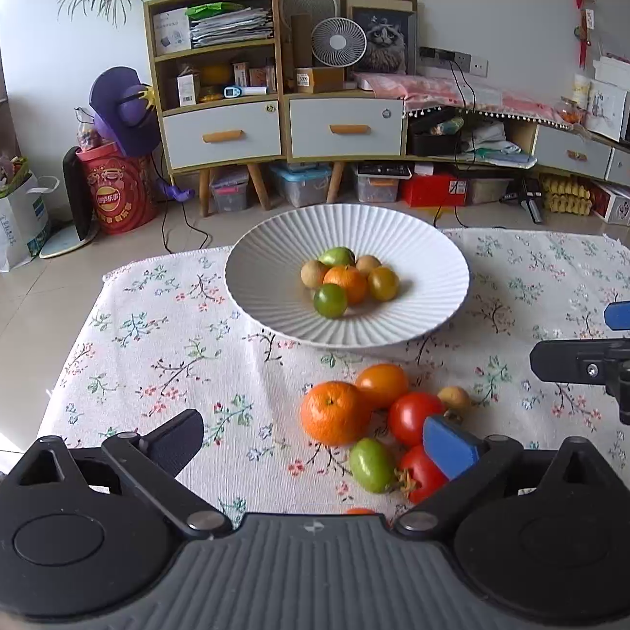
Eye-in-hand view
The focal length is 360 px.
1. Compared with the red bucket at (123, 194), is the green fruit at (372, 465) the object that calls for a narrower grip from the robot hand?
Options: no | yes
yes
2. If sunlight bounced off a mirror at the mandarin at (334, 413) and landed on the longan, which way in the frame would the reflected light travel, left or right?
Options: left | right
right
